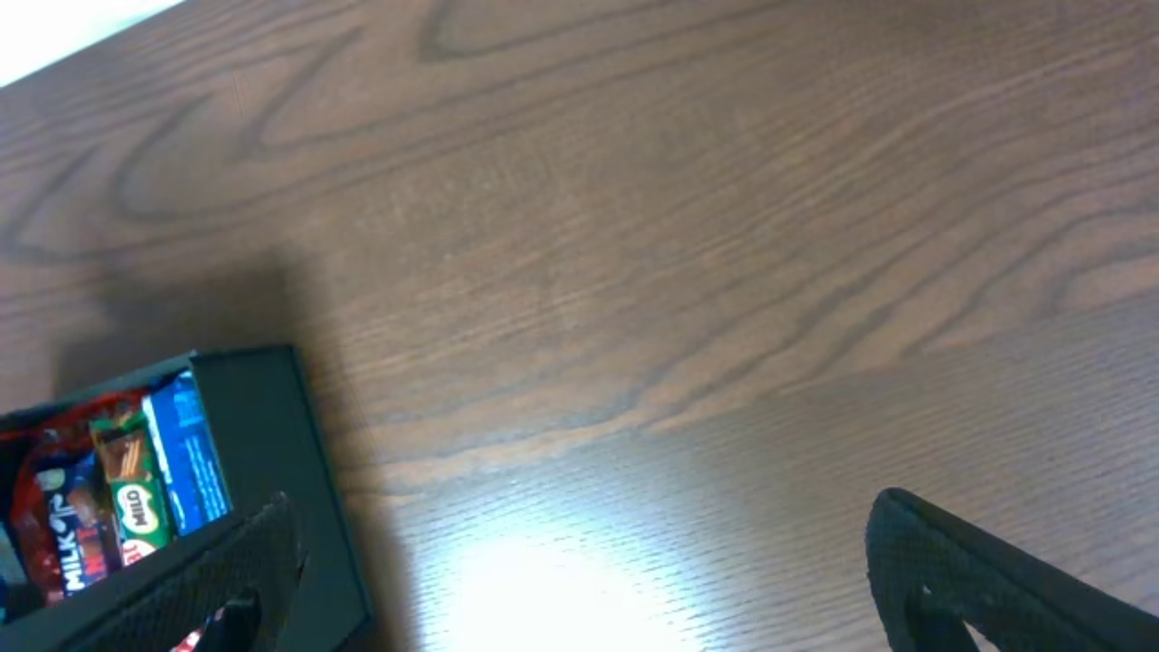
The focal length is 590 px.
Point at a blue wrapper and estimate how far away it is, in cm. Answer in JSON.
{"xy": [187, 459], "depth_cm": 30.4}
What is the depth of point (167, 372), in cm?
31.2
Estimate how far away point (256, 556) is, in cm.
8.6
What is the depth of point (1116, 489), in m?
0.29
